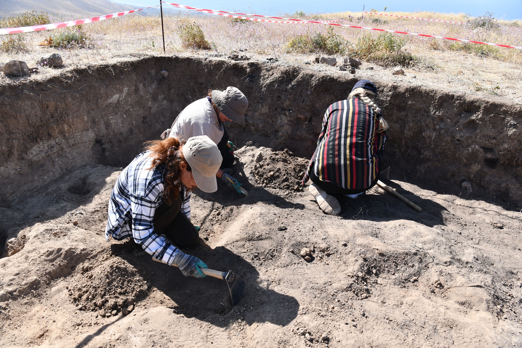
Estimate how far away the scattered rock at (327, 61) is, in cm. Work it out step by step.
Opposite edges: (319, 60), (336, 61)
Physical size ≈ 29.2 cm
Size in the image = √((336 − 319)² + (61 − 60)²) = 17 px
Focal length ≈ 310 px
Distance from the camera = focal length × physical size / size in the image = 310 × 29.2 / 17 = 532.5 cm
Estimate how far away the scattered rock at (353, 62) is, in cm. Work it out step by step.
Opposite edges: (342, 60), (361, 64)
Physical size ≈ 31.3 cm
Size in the image = √((361 − 342)² + (64 − 60)²) = 19 px
Distance from the camera = focal length × physical size / size in the image = 310 × 31.3 / 19 = 510.7 cm
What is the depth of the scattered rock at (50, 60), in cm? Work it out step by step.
Opposite edges: (36, 61), (62, 62)
Physical size ≈ 36.4 cm
Size in the image = √((62 − 36)² + (62 − 61)²) = 26 px
Distance from the camera = focal length × physical size / size in the image = 310 × 36.4 / 26 = 434.0 cm
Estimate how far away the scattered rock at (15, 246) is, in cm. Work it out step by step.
Opposite edges: (5, 248), (27, 239)
Physical size ≈ 23.0 cm
Size in the image = √((27 − 5)² + (248 − 239)²) = 24 px
Distance from the camera = focal length × physical size / size in the image = 310 × 23.0 / 24 = 297.1 cm
